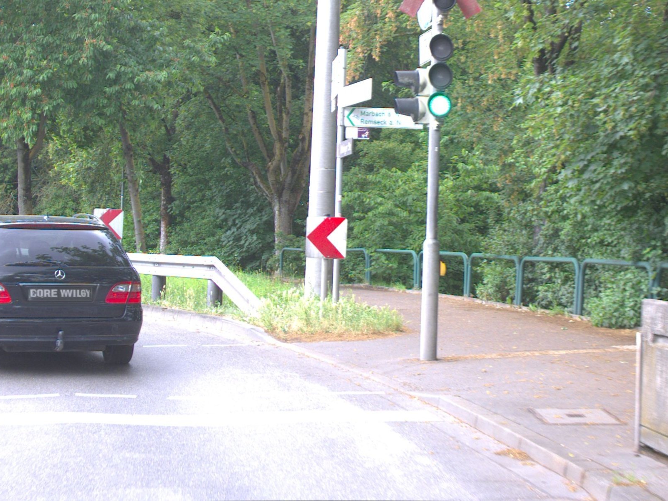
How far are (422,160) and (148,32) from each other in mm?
9834

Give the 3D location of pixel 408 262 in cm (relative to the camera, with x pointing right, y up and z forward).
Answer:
(165, -26, 3193)

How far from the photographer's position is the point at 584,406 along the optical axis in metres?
10.9

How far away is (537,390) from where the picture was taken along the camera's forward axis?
12.0 metres

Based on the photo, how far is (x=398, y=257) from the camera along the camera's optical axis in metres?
32.1

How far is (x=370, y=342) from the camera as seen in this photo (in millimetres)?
16000

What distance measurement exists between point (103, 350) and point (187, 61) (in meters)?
16.8

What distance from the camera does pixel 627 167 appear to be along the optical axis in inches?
686

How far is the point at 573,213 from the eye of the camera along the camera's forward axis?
22882 mm

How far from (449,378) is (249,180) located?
30.8m

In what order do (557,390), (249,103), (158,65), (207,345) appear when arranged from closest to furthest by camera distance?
(557,390) → (207,345) → (158,65) → (249,103)

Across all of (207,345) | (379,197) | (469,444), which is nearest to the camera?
(469,444)

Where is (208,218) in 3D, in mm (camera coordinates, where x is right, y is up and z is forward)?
(-4050, 1003, 46018)

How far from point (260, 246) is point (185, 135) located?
17.5 feet

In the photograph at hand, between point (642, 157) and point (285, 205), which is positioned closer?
point (642, 157)

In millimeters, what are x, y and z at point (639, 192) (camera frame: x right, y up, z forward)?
(3938, 742, 18488)

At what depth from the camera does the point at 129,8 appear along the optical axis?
2928 cm

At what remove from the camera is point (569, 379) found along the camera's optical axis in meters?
12.5

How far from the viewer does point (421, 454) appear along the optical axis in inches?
367

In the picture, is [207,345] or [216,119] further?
[216,119]

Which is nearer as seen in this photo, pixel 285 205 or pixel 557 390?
pixel 557 390

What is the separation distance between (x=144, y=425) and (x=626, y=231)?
1131 cm

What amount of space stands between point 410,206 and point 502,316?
42.2 feet
